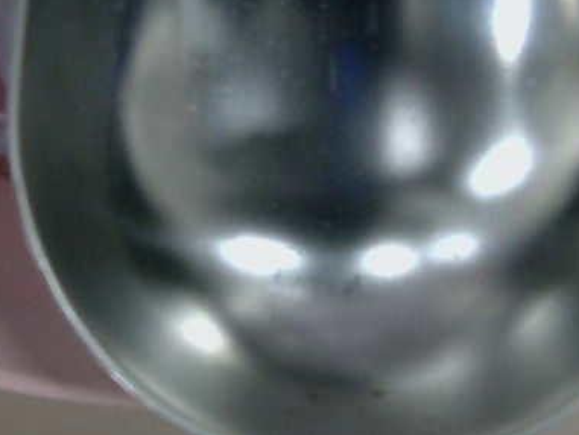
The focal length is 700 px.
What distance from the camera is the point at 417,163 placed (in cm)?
10.0

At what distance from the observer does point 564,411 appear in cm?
9.4

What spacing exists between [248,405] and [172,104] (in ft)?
0.146

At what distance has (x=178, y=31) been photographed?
4.10 inches

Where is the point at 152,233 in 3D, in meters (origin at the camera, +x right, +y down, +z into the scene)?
(-0.020, 0.002, 0.101)

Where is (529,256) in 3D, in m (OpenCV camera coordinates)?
(0.034, 0.005, 0.099)

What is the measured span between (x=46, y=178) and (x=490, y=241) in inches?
2.48

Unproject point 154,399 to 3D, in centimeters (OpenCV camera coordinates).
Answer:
(-1.8, 2.5, 9.5)

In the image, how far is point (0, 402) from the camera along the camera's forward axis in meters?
0.217

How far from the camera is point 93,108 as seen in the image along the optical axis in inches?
4.01

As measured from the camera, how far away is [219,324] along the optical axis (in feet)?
0.324

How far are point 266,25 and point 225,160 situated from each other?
21 mm

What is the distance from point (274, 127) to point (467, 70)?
2.9 cm

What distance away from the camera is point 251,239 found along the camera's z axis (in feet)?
0.333

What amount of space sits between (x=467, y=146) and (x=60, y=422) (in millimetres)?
174

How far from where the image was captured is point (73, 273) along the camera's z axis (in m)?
0.097

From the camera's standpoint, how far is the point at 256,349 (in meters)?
0.098

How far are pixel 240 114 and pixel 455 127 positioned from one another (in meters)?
0.031
